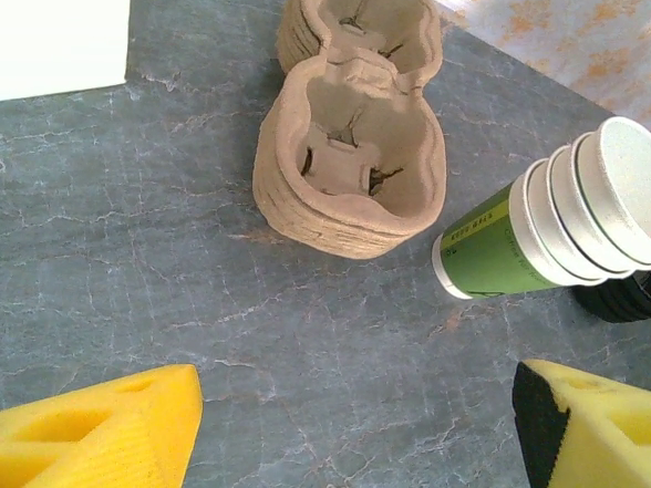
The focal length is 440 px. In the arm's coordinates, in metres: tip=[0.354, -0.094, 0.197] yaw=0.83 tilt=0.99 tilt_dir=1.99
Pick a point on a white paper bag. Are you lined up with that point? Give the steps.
White paper bag: pixel (64, 6)
Where the gripper would land if lowered vertically: (187, 405)
Offset right in the image ~ -0.097 m
Offset up in the image ~ 0.173 m
Image right, in the arm's axes = (cos(yaw), sin(yaw)) = (cos(0.83), sin(0.83)) = (0.675, 0.738)
Image up, in the arm's axes = (-sin(yaw), cos(yaw)) = (-0.738, 0.675)
Move = offset right * image right + offset up * image up = -0.097 * (0.675, 0.738) + 0.173 * (-0.738, 0.675) = (-0.193, 0.045) m
Goal = tip + move = (0.354, -0.094) + (-0.193, 0.045) = (0.161, -0.049) m
Distance to move = sqrt((-0.193)**2 + 0.045**2) = 0.198 m
Lined up (within 0.02 m)? 0.198 >= 0.02, so no
